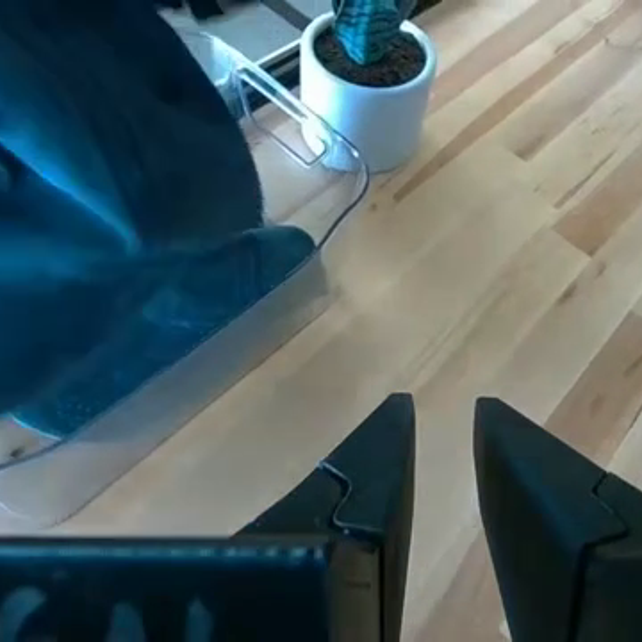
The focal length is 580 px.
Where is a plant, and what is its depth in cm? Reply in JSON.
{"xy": [370, 45], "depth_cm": 37.5}
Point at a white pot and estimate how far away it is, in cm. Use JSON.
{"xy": [373, 115], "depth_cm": 39.0}
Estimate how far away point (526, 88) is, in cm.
52.1
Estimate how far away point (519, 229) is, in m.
0.435
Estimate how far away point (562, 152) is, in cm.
48.5
